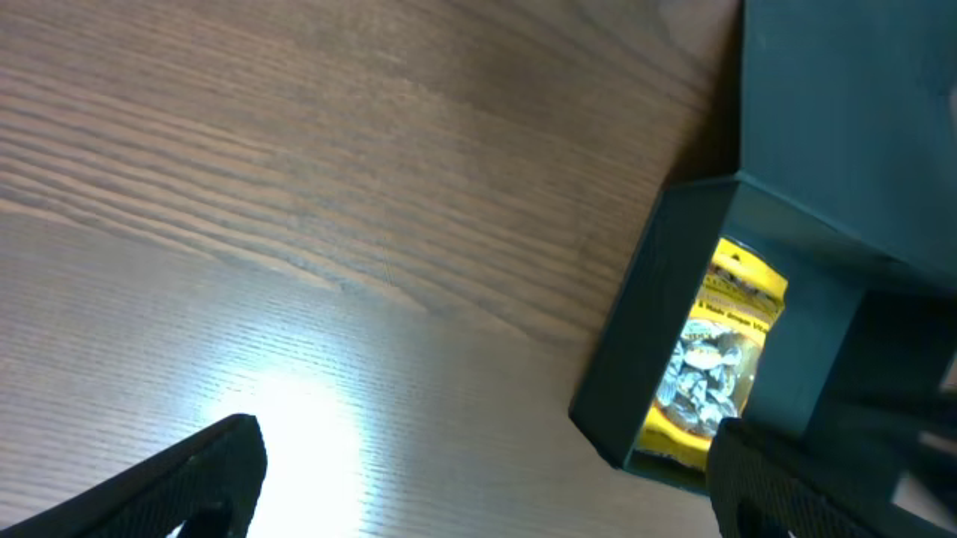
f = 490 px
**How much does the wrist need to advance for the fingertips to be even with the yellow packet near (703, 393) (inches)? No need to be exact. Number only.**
7

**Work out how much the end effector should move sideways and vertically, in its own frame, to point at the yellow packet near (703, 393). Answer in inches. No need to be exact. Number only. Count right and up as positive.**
6, -6

